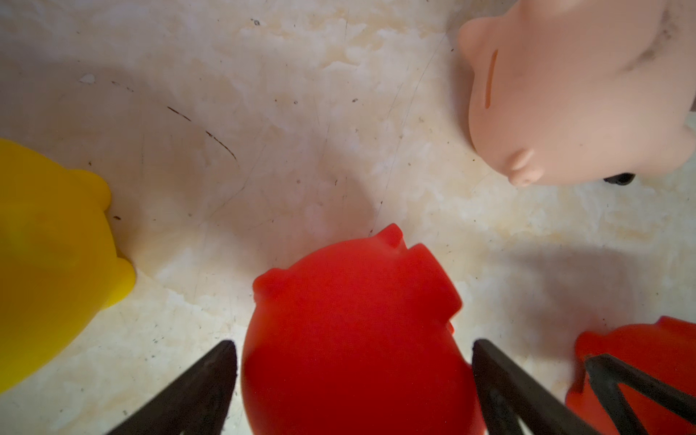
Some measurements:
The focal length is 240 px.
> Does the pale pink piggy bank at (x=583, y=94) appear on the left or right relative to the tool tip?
right
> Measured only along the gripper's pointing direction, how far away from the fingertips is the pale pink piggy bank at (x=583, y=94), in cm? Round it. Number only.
6
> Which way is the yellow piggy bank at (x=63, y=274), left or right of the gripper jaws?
left
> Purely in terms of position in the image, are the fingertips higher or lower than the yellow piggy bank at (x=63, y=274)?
lower
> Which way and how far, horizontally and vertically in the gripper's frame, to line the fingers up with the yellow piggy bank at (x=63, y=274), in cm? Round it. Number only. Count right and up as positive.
[-11, 3]
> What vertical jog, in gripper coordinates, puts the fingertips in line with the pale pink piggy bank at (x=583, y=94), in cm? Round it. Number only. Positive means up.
8
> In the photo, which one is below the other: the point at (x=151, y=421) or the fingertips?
the point at (x=151, y=421)
